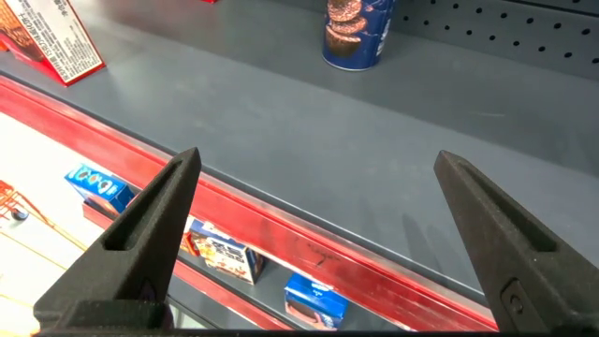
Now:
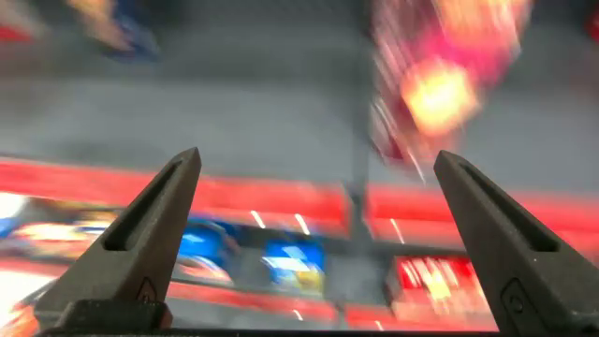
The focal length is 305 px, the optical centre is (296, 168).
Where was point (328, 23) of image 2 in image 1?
[589, 94]
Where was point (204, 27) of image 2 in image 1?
[424, 56]
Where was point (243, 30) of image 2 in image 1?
[474, 73]
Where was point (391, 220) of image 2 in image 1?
out of view
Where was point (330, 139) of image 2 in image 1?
out of view
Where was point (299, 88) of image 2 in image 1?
[569, 180]
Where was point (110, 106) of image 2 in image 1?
[326, 131]
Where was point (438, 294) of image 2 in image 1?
out of view
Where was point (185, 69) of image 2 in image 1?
[412, 108]
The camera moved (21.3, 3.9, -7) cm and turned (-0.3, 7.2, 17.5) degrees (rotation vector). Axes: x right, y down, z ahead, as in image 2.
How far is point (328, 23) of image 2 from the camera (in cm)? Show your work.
Same point in image 1: (589, 94)
Lens distortion: too large to triangulate
Estimated depth ~ 46.7 cm
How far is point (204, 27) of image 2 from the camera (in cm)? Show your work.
Same point in image 1: (424, 56)
Lens distortion: small
With the camera's turn undone = (424, 56) rotated by (0.3, -7.2, -17.5) degrees = (344, 32)
Shift in x = 344 - 204 = 140 px
Pixels from centre = 344 - 296 = 48 px
Depth = (focal length * move right - pixels from centre * move ahead) / shift = (305 * 21.3 - 48 * (-7)) / 140 = (6496.5 - (-336)) / 140 = 6832.5 / 140 = 48.8 cm
